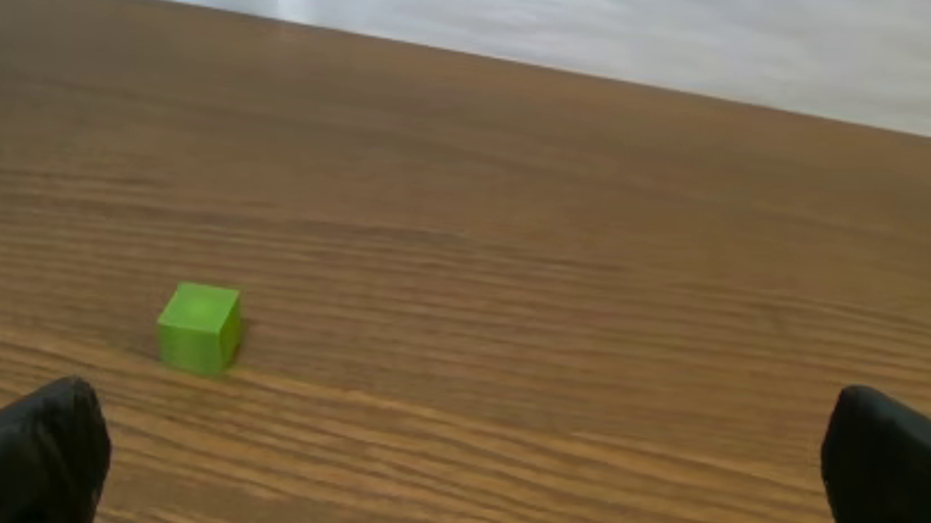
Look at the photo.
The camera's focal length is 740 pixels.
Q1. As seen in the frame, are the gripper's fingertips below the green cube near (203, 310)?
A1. Yes

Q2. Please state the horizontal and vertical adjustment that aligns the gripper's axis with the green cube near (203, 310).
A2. Left 11.3 centimeters; down 11.6 centimeters

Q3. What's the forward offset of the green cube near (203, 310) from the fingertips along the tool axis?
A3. 17.7 centimeters

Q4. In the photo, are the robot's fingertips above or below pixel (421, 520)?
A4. Above

